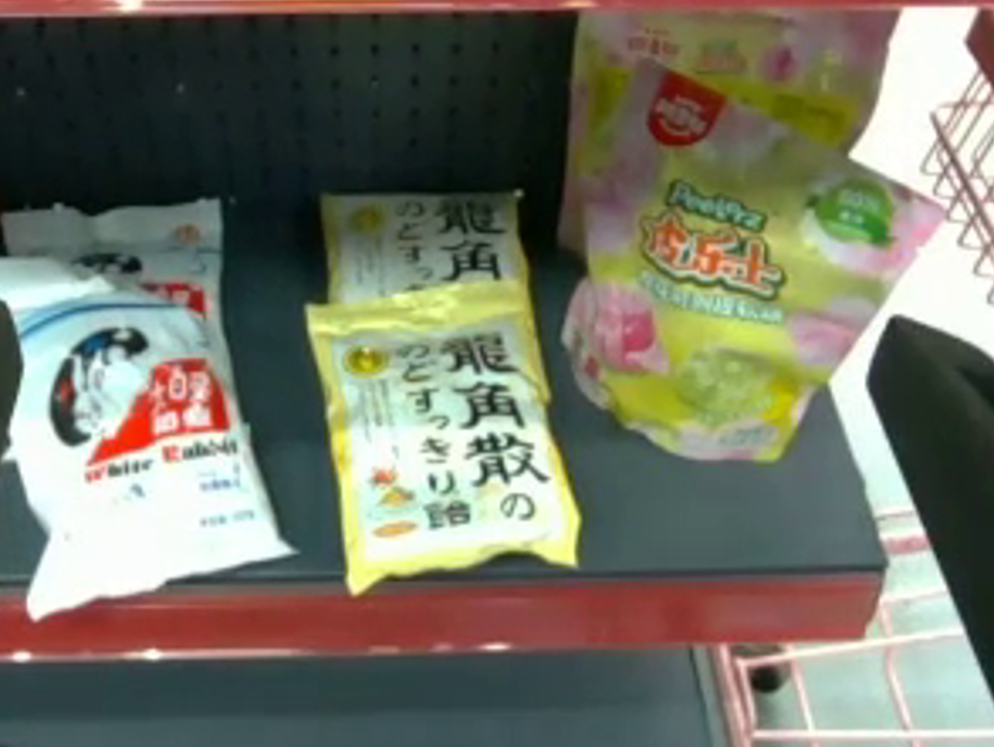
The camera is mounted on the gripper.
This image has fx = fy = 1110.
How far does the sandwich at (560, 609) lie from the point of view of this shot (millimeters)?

There isn't a sandwich in this view.

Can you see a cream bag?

Yes

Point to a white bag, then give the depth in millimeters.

(136, 430), 583 millimetres

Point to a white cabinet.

No white cabinet in view, so I can't say.

